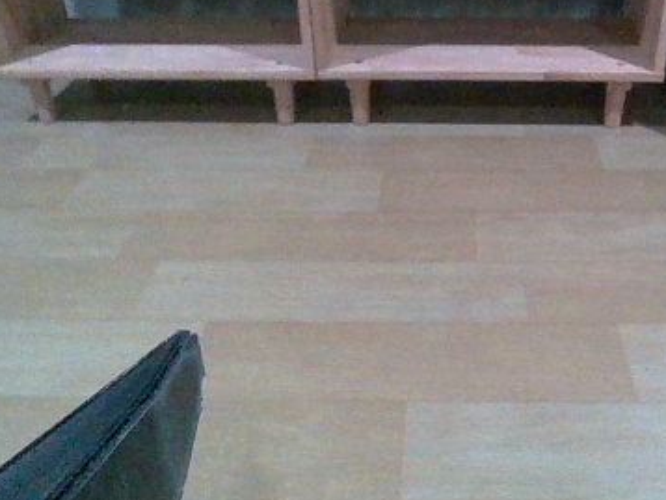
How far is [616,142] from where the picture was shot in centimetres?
119.0

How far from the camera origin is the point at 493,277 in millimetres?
940

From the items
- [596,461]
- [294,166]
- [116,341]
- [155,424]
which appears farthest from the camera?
[294,166]

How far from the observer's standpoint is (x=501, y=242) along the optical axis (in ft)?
3.267

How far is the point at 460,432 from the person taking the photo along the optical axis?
29.88 inches

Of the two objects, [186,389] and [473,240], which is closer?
[186,389]

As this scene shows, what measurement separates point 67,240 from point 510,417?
65.9cm

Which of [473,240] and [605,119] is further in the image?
[605,119]

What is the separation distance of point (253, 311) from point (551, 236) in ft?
1.347

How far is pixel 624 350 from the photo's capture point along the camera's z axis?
820 mm

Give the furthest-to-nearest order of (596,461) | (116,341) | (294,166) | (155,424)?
(294,166) → (116,341) → (596,461) → (155,424)

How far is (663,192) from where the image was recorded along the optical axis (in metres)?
1.061

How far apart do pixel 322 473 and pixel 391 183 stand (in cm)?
52.5

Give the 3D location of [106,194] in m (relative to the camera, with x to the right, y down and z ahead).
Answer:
(-0.338, -0.087, 1.175)

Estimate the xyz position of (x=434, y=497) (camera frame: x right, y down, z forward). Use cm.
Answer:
(9.5, 22.9, 69.7)

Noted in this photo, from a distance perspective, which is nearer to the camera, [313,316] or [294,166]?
[313,316]

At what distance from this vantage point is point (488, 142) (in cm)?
122.0

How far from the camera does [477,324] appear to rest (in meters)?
0.876

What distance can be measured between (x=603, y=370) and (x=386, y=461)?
0.263m

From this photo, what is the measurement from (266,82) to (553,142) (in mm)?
575

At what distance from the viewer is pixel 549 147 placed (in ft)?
3.899

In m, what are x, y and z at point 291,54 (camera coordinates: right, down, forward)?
(-0.075, -0.357, 1.353)

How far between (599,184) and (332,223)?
16.23 inches
